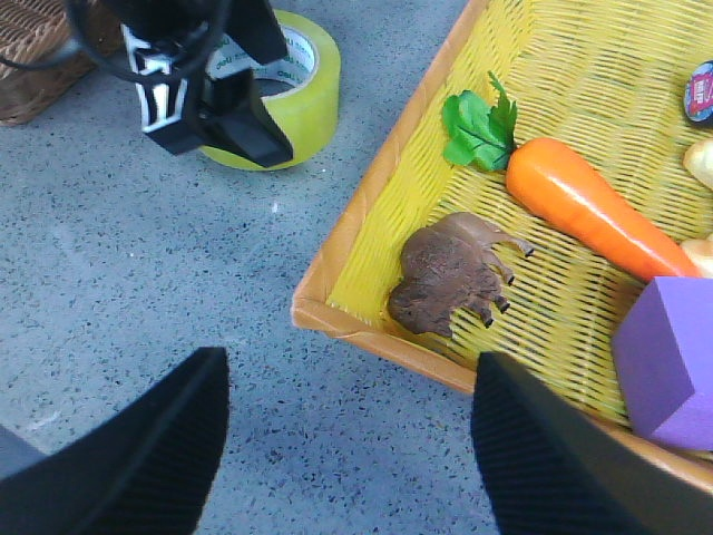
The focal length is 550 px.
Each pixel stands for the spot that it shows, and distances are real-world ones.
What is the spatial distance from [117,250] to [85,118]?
10.9cm

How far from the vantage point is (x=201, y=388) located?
101 millimetres

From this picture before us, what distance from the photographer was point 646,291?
10.11 inches

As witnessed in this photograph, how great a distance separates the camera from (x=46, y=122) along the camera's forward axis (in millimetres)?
370

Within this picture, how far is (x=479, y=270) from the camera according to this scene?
0.929 feet

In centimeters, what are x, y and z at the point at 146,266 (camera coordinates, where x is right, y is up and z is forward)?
(-12.1, -0.7, 32.2)

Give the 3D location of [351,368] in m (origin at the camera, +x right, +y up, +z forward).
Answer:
(-0.001, -0.061, 0.296)

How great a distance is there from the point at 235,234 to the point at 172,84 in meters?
0.113

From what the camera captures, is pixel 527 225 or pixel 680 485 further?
pixel 527 225

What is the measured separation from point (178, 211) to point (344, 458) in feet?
0.592

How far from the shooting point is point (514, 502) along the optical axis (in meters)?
0.097

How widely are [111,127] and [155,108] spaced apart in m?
0.148

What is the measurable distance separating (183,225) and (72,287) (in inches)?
2.75

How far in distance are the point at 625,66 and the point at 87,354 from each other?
1.422 ft

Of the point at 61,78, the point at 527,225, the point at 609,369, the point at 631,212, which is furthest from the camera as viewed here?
the point at 61,78

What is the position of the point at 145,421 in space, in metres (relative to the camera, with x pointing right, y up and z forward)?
(-0.032, -0.026, 0.086)

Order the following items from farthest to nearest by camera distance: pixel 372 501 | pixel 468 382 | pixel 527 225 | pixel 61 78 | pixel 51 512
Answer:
pixel 61 78 > pixel 527 225 > pixel 372 501 > pixel 468 382 > pixel 51 512

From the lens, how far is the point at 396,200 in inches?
11.18

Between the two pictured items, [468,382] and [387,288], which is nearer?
[468,382]

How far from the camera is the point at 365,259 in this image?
0.264 meters

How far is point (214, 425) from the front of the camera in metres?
0.108

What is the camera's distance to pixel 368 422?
0.281 meters

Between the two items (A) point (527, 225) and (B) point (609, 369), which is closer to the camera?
(B) point (609, 369)
